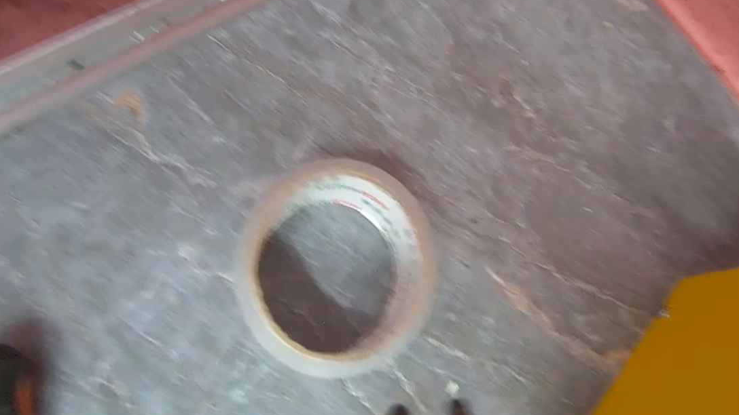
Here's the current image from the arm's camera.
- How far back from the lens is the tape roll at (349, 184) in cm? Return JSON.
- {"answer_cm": 22.9}
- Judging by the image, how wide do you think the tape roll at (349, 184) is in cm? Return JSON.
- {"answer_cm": 8.9}
